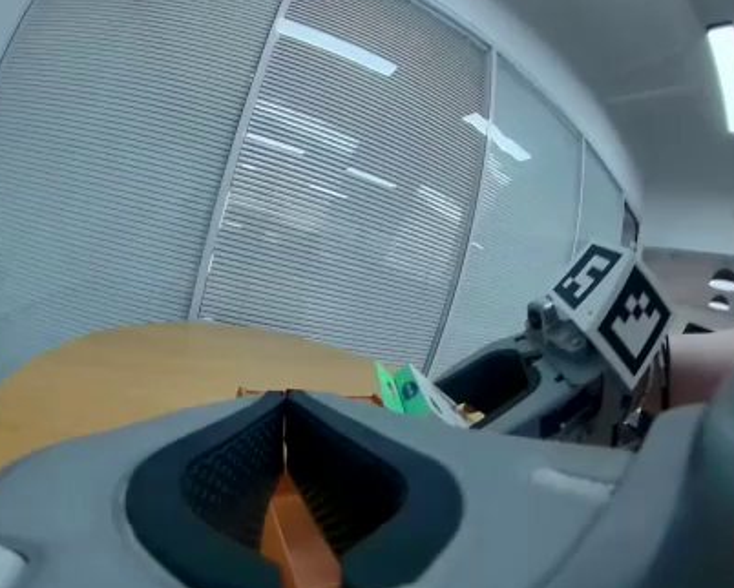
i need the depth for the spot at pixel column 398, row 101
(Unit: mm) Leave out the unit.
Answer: 1059
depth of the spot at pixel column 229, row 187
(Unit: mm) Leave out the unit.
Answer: 812
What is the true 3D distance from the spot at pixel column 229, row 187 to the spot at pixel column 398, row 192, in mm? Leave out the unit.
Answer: 699
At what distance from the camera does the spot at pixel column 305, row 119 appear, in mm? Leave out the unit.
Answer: 897
